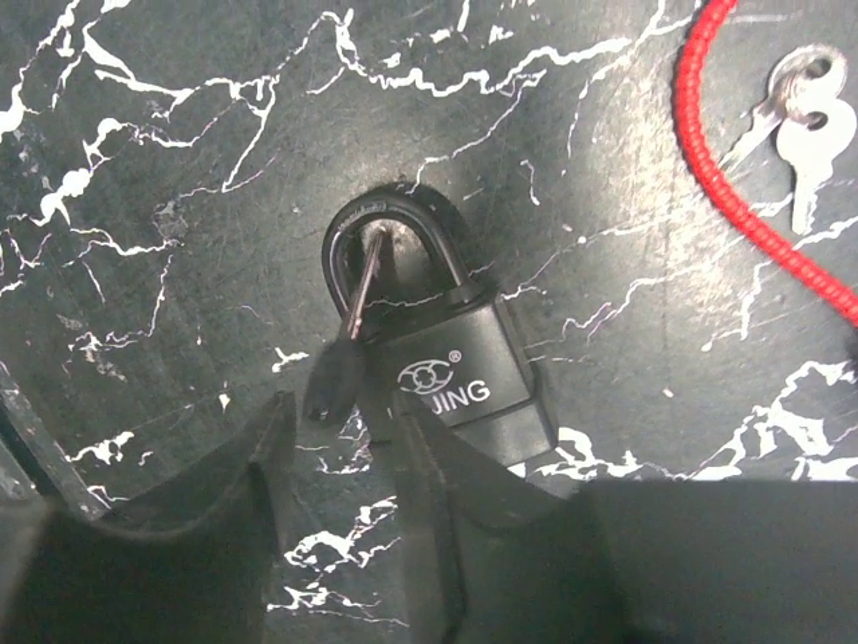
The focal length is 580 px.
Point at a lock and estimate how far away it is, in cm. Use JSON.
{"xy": [444, 349], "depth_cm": 16.4}
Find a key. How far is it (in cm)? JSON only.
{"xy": [814, 140], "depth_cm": 14.1}
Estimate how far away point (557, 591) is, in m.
0.045
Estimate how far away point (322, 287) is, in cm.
19.8
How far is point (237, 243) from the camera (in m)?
0.201
